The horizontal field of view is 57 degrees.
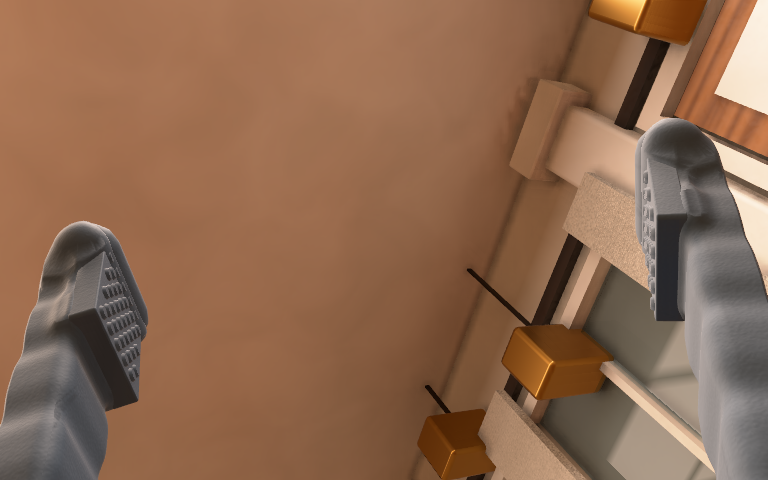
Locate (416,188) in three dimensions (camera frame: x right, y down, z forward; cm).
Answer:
(11.8, -18.7, 255.4)

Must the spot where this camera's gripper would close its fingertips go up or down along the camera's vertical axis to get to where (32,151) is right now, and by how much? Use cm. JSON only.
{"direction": "up", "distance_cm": 23.3}

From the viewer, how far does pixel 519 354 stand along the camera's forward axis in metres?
2.351

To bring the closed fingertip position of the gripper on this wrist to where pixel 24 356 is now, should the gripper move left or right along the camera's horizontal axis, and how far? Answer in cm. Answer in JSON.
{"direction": "left", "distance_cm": 6.7}

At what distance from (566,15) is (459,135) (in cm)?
56.3

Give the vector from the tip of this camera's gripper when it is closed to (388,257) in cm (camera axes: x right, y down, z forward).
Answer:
(1.9, 6.9, 247.6)

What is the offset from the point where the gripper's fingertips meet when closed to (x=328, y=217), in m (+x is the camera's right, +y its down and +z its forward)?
(-0.190, -0.074, 2.258)

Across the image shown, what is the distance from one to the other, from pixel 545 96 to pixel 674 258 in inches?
96.38

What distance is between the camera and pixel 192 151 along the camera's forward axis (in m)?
2.089

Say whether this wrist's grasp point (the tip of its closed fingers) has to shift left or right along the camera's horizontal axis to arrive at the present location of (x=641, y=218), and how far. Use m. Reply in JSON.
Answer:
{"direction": "right", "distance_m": 0.062}

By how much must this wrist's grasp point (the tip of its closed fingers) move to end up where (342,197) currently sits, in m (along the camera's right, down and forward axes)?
(-0.141, -0.143, 2.245)

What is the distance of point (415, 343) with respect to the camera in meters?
2.957

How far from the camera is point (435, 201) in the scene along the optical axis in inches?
103.40

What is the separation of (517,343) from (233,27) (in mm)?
1339

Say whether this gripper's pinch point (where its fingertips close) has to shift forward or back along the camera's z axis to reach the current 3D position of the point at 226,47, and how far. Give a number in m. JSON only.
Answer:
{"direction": "forward", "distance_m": 1.810}

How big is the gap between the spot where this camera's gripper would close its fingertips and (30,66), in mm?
1885

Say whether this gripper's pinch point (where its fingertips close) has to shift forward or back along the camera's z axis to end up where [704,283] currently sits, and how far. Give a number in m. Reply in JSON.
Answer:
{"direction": "back", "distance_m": 0.060}

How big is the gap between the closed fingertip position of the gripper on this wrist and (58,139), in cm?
194.8

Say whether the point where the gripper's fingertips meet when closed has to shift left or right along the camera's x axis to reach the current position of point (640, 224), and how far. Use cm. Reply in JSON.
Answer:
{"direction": "right", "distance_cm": 6.3}

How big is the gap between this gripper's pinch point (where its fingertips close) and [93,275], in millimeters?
67
